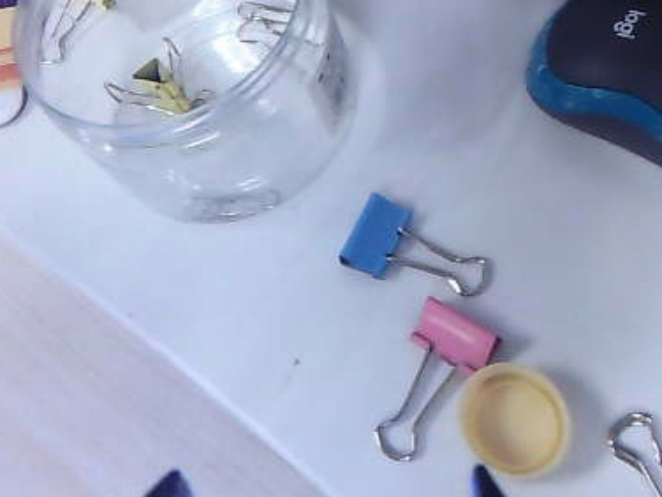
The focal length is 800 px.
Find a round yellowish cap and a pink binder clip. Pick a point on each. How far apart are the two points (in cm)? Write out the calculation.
Round yellowish cap: pixel (514, 416), depth: about 24.1 cm
Pink binder clip: pixel (444, 332), depth: about 25.2 cm
Offset across the image: about 3.1 cm
Depth offset = 25.2 - 24.1 = 1.1 cm
Straight-line distance = sqrt(offset across the image^2 + depth offset^2) = sqrt(3.1^2 + 1.1^2) = 3.3 cm
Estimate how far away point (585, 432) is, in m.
0.24
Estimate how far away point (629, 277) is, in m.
0.26
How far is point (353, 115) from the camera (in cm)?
30.4
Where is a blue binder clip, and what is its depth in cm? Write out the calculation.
Location: (382, 226)
Edge pixels: (354, 225), (480, 291)
Apparent size = sqrt((480 - 354)^2 + (291 - 225)^2) = 142 px
Actual size: about 4.8 cm
Depth = focal length * actual size / apparent size = 800 * 4.8 / 142 = 27.0 cm
